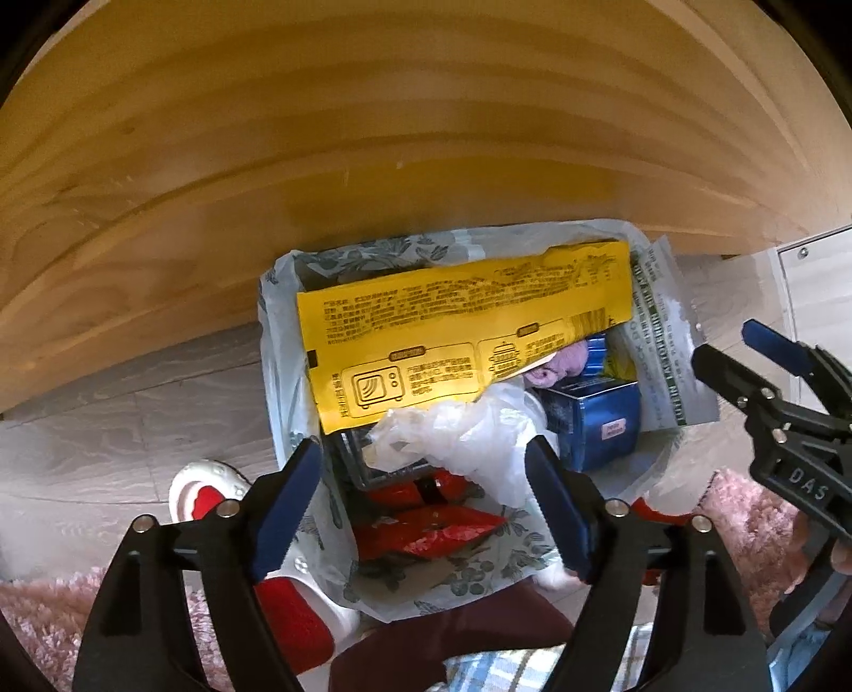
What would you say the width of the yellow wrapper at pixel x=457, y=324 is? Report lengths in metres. Approximately 0.068 m.
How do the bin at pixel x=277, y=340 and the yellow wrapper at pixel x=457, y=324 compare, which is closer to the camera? The bin is nearer the lens.
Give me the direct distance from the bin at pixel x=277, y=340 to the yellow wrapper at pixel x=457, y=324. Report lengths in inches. Just about 3.5 in.
